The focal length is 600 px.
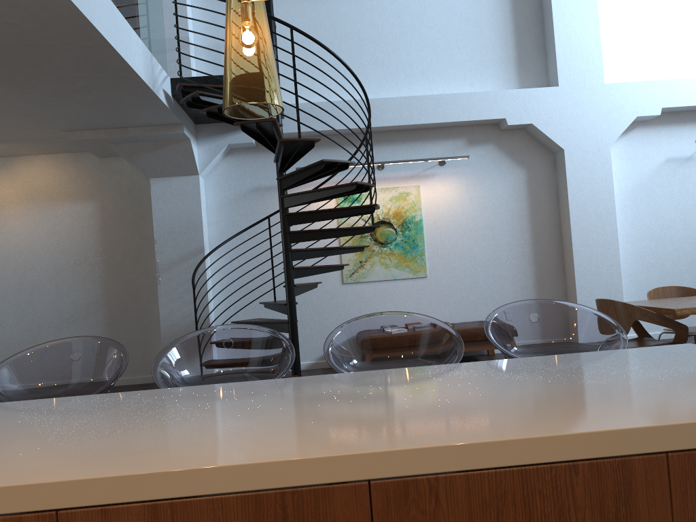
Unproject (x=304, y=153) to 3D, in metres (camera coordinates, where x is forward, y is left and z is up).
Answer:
(5.70, 0.41, 1.01)

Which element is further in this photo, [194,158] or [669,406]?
[194,158]

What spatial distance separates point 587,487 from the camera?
44.1 inches

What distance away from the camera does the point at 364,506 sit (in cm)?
110

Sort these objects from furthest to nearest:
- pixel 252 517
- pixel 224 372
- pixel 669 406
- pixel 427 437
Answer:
pixel 224 372 > pixel 669 406 > pixel 427 437 > pixel 252 517

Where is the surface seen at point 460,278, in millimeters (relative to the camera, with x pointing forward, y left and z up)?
(7853, -1466, -226)

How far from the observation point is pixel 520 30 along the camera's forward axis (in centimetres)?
797

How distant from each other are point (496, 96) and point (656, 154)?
2347mm

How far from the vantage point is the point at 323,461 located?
110 cm

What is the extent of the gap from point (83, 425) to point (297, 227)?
249 inches

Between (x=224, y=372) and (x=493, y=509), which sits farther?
(x=224, y=372)

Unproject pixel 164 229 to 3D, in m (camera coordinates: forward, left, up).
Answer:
(7.40, 2.26, 0.39)

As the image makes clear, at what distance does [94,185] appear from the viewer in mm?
7671

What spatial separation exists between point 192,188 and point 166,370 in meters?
5.45

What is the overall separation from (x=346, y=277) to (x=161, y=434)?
6.44 metres

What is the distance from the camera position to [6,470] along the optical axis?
1.17m

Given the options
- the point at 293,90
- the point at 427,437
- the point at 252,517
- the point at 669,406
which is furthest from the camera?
the point at 293,90

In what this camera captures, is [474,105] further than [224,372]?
Yes

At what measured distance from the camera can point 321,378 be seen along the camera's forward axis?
193 cm

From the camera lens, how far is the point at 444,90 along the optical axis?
790cm

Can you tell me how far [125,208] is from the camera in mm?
7677

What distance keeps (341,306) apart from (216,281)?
1.63m

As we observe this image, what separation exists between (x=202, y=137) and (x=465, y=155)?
3.29 metres
